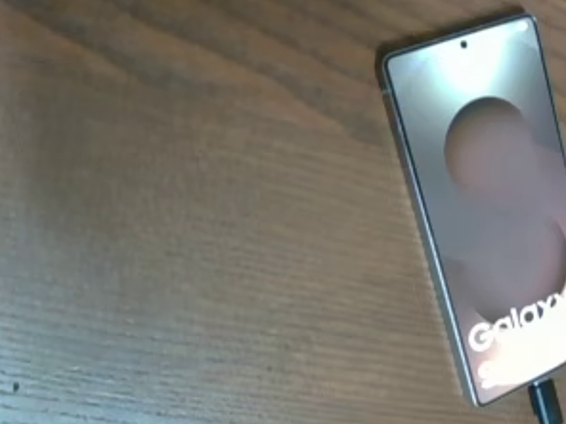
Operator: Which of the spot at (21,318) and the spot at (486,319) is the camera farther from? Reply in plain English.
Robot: Given the spot at (21,318) and the spot at (486,319), the farther one from the lens is the spot at (486,319).
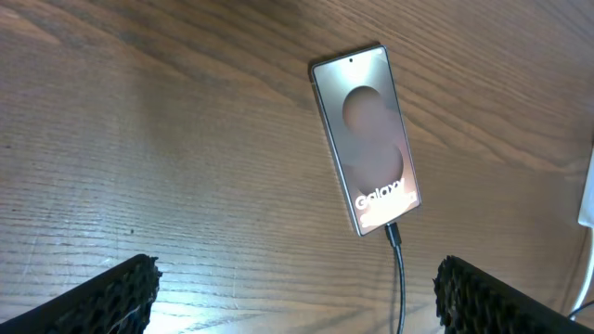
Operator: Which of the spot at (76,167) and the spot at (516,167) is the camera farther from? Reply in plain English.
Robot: Given the spot at (76,167) and the spot at (516,167), the farther one from the lens is the spot at (516,167).
